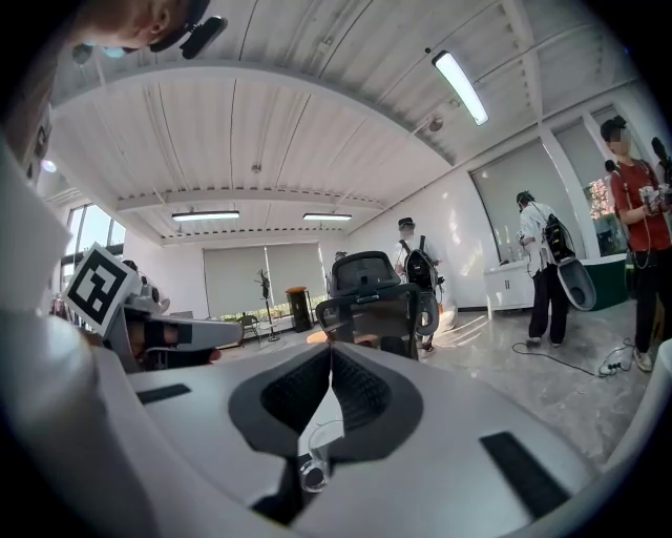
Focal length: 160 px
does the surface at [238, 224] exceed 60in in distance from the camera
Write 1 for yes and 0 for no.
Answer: 1
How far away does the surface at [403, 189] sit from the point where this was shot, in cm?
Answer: 330.4cm
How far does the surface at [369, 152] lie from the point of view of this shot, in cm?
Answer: 209.5cm
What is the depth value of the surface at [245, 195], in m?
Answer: 2.307m
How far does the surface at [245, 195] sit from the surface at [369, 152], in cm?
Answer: 210.5cm
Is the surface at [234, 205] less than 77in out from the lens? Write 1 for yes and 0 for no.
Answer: 0
